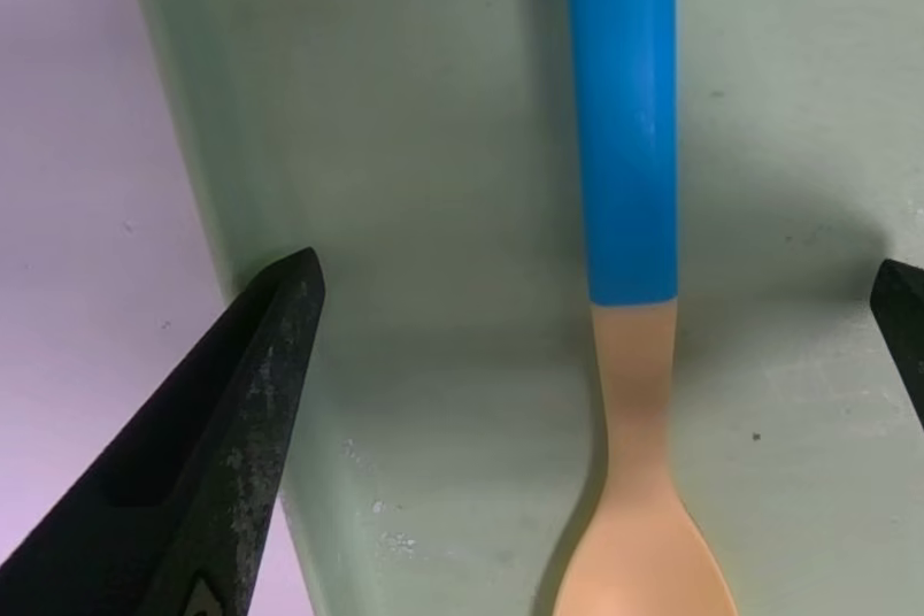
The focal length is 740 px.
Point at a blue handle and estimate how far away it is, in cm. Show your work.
Location: (634, 115)
Opposite edges: (576, 96), (675, 95)
Size in pixels = sqrt((675 - 576)^2 + (96 - 95)^2) = 99 px
True size ≈ 1.4 cm
Distance = focal length * true size / size in pixels = 740 * 1.4 / 99 = 10.5 cm
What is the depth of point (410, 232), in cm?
12.7
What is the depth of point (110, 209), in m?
0.128
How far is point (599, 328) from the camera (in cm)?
12.1
